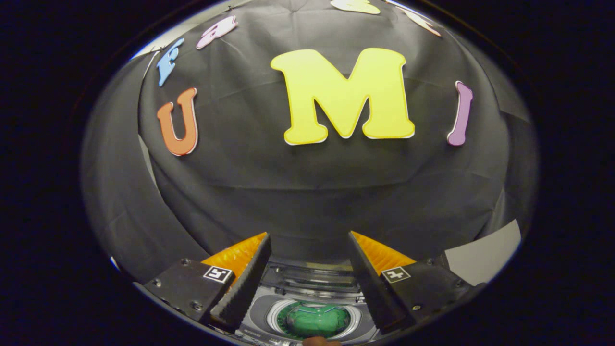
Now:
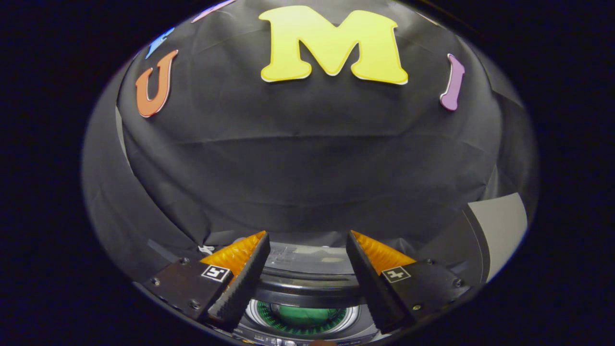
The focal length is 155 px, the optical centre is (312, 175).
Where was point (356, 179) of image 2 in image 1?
[367, 213]
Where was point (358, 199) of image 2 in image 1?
[370, 228]
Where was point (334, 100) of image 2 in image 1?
[348, 159]
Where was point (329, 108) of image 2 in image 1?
[345, 164]
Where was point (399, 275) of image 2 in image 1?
on the gripper
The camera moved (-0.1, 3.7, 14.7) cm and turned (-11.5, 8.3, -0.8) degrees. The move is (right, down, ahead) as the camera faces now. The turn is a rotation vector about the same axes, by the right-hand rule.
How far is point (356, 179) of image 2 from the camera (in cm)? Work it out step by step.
Same point in image 1: (367, 213)
Lens distortion: too large to triangulate
Estimated depth ≈ 42.4 cm
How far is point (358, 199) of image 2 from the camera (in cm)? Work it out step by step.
Same point in image 1: (370, 228)
Lens distortion: too large to triangulate
Estimated depth ≈ 46.9 cm
